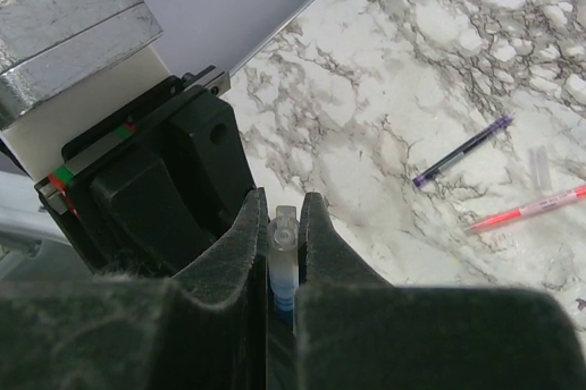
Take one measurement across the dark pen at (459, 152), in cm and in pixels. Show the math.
True span ≈ 12.0 cm
Edge pixels: (414, 184), (511, 117)
Span in the image = sqrt((511 - 414)^2 + (184 - 117)^2) = 118 px
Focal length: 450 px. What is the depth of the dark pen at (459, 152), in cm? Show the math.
Distance from the camera = focal length * true span / span in the image = 450 * 12.0 / 118 = 45.8 cm
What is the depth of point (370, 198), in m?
0.48
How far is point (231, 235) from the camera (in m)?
0.10
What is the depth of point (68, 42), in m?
0.10
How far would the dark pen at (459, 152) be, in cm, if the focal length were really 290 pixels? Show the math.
Distance from the camera = focal length * true span / span in the image = 290 * 12.0 / 118 = 29.5 cm
